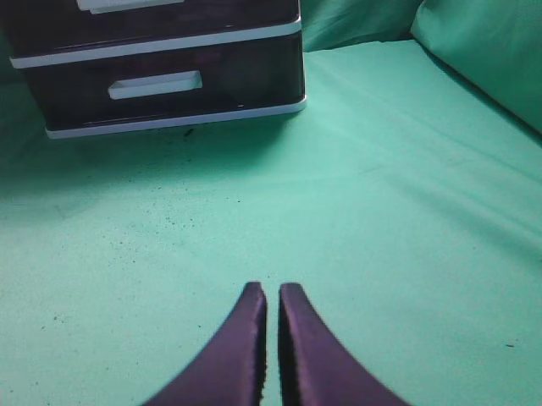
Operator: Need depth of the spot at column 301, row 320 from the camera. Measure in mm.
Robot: It's about 91 millimeters away.
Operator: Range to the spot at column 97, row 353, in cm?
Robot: I'd say 27.5 centimeters.
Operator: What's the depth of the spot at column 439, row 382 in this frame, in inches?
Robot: 9.1 inches.
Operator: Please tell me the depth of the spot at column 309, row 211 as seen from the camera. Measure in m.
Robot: Estimated at 0.352 meters.
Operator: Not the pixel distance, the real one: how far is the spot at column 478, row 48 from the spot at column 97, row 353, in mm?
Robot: Straight line: 456 millimeters.
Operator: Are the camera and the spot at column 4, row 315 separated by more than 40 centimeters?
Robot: no
